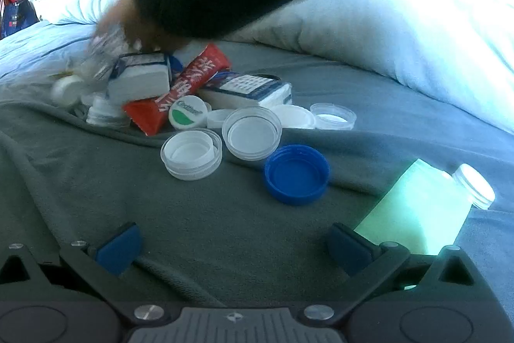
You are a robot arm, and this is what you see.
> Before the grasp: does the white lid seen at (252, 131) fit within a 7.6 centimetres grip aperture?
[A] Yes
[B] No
[A] Yes
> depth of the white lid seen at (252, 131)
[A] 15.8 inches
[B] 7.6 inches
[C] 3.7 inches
[B] 7.6 inches
